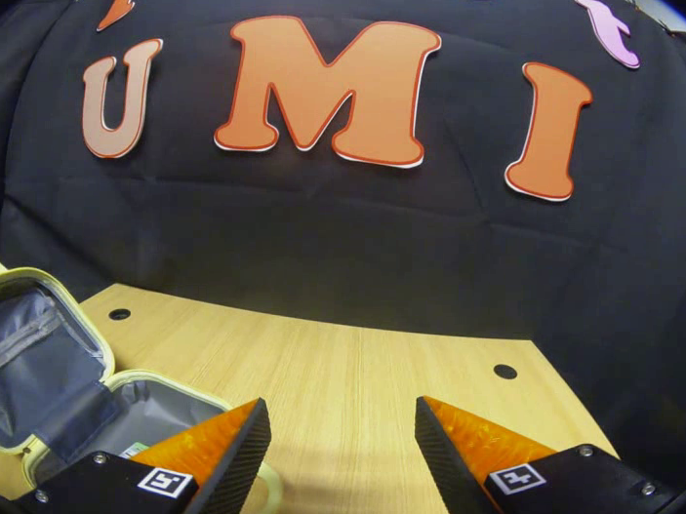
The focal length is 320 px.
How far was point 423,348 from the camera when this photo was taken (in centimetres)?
61.9

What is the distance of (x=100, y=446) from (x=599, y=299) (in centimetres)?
98.3

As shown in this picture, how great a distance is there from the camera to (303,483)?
0.943 feet

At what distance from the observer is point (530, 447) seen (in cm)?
8.1

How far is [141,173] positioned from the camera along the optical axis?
1.753 ft

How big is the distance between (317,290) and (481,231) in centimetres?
33.5

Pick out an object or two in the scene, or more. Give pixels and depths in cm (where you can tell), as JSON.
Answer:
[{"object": "table", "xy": [353, 417], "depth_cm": 42.0}, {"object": "suitcase", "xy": [31, 378]}]

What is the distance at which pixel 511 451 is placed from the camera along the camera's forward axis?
0.264 ft

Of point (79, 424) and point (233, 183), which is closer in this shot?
point (79, 424)

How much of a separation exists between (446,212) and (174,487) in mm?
555

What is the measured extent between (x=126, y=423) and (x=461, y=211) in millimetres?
629

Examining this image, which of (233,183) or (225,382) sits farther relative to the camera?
(233,183)

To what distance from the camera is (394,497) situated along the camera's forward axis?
0.919ft

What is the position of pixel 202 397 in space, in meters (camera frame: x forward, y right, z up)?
(0.317, -0.165, -0.183)

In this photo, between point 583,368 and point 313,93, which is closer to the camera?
point 313,93

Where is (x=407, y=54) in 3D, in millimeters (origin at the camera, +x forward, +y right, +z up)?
(416, 106, 376)

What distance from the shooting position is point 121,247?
0.61 m

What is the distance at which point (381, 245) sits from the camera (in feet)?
1.88
